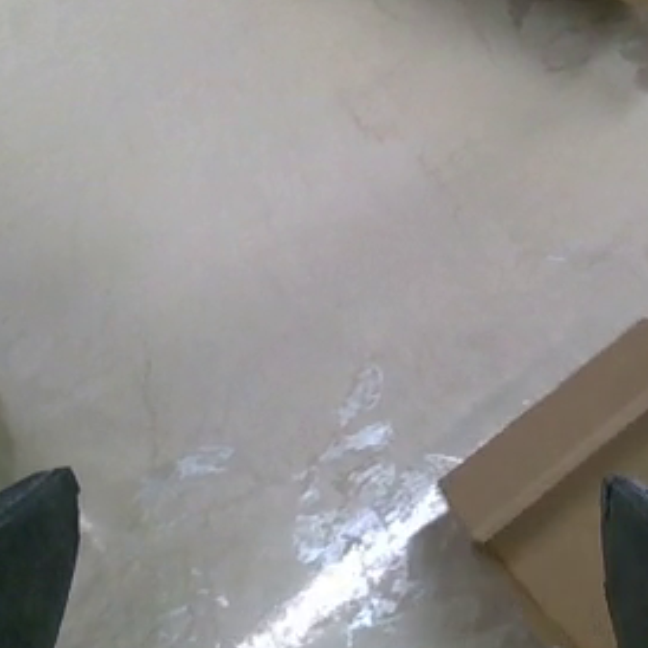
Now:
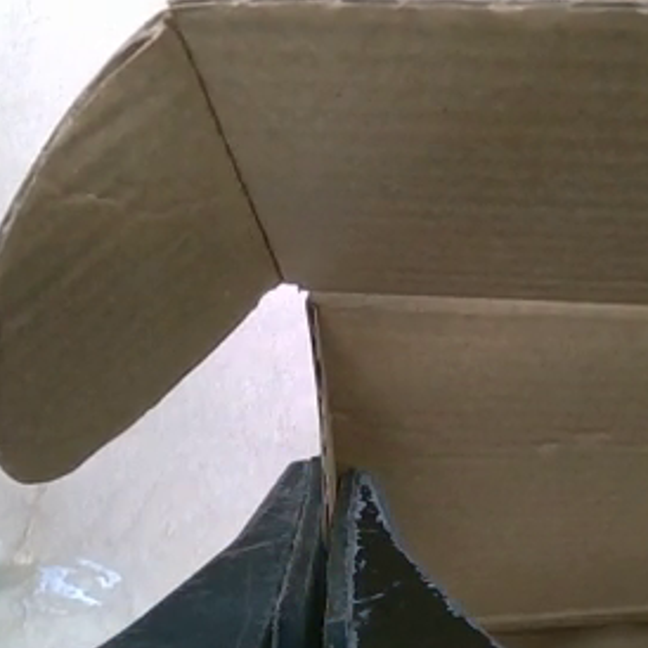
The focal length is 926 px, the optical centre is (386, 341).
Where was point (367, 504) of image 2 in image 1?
on the gripper
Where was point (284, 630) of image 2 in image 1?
on the gripper
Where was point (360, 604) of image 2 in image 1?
on the gripper
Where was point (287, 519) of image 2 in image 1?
on the gripper
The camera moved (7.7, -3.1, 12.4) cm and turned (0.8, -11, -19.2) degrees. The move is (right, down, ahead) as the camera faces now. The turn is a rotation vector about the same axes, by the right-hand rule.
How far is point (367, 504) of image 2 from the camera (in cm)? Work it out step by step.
Same point in image 1: it moves with the camera, so can't triangulate
Estimated depth ≈ 12.6 cm
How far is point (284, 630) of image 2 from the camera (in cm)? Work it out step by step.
Same point in image 1: it moves with the camera, so can't triangulate
Estimated depth ≈ 8.4 cm
